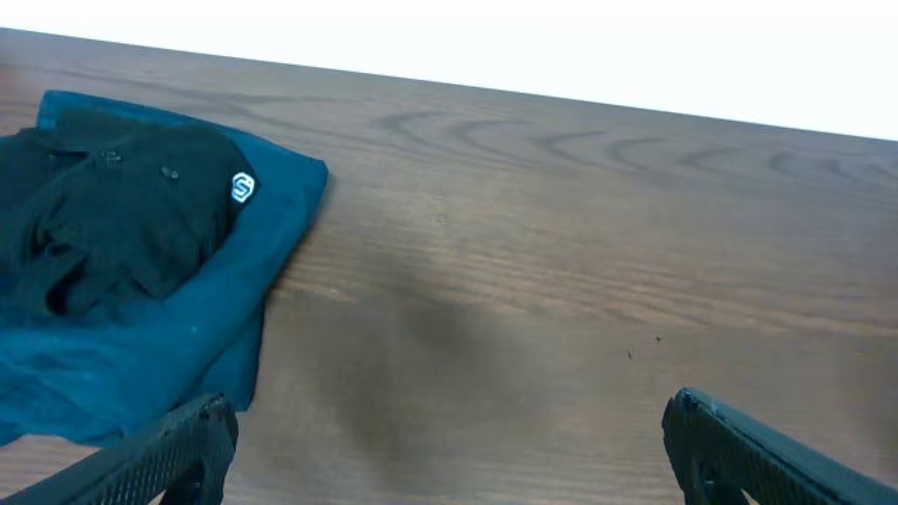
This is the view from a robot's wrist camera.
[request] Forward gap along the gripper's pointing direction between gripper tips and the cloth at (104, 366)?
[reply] ~14.6cm
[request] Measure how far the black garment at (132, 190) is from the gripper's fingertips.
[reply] ~31.1cm
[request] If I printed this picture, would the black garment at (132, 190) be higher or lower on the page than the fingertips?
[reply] higher
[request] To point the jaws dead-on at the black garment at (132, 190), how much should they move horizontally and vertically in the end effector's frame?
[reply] 21.6cm left, 2.4cm down
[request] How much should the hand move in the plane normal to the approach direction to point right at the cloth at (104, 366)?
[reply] 21.3cm left, 11.2cm down
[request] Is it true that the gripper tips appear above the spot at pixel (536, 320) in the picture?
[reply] no
